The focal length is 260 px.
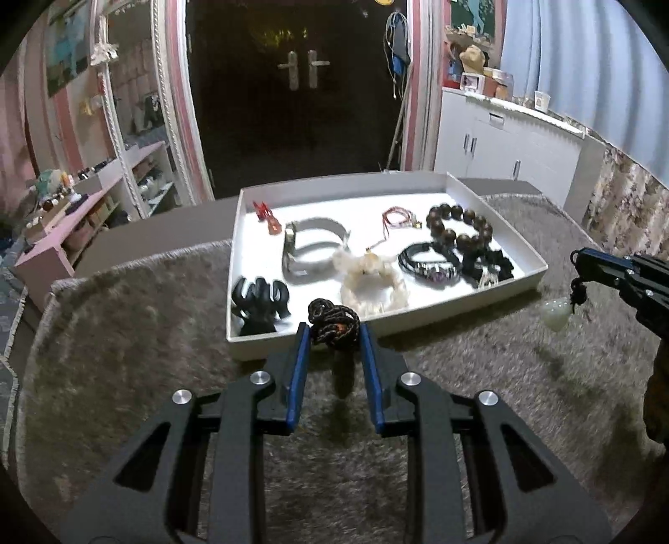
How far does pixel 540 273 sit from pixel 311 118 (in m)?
1.666

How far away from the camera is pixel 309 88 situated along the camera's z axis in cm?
136.1

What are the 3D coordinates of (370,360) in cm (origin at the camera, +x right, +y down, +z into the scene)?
(1.3, 3.4, 9.1)

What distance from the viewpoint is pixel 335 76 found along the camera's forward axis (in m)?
1.331

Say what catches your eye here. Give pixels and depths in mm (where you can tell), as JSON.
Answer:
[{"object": "pale jade pendant", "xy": [555, 313]}, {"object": "shaggy rug", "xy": [126, 335], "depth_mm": 193}, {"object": "pale bead bracelet", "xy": [372, 289]}, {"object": "white watch band", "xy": [312, 251]}]

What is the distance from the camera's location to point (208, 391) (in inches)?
6.54

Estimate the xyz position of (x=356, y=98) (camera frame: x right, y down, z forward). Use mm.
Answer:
(145, -1126, 1456)

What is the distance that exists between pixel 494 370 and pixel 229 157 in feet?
5.964

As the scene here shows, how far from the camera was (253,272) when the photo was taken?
0.844ft

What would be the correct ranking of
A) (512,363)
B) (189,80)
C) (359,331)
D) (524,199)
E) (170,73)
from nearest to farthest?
1. (359,331)
2. (512,363)
3. (524,199)
4. (170,73)
5. (189,80)

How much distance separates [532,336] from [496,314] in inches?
1.87

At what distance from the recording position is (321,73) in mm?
1303

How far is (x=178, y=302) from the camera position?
22.8cm

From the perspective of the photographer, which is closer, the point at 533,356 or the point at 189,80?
the point at 533,356

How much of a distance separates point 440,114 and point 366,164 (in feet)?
2.226

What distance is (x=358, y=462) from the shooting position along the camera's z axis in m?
0.132

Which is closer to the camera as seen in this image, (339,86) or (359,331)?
(359,331)

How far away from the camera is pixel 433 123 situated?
1.383 metres
